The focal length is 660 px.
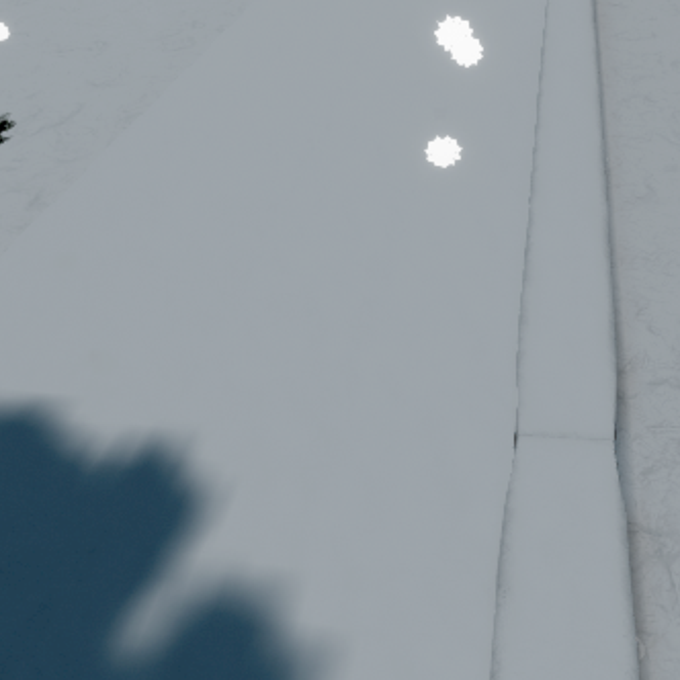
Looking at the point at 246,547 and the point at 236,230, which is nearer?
the point at 246,547

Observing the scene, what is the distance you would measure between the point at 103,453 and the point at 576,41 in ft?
12.3

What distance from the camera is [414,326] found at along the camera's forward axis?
266 cm

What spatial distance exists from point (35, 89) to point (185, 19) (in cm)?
147

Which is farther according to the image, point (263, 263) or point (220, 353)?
point (263, 263)

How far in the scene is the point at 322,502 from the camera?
2.21m

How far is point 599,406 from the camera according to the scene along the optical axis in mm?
2199

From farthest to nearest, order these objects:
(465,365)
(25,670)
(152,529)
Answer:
(465,365)
(152,529)
(25,670)

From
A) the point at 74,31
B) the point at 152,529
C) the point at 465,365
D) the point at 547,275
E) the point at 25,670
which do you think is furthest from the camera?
the point at 74,31

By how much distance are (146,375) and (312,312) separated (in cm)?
67

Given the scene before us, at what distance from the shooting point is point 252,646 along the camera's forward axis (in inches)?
77.5

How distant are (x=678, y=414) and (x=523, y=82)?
98.7 inches

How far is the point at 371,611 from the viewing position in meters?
1.95

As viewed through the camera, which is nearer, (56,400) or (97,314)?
(56,400)

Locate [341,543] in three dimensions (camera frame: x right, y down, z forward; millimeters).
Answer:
(23, 601, 2108)

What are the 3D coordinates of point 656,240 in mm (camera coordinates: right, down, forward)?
(1535, -477, 2935)

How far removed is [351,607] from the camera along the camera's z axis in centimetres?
198

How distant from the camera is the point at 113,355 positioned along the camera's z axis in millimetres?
2852

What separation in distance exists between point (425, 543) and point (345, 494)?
1.02 ft

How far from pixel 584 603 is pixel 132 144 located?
3.48 meters

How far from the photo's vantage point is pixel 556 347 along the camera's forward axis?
2.40 metres

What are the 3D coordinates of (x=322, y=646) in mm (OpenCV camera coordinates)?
(-25, 811, 1928)

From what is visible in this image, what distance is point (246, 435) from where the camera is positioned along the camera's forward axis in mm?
2456
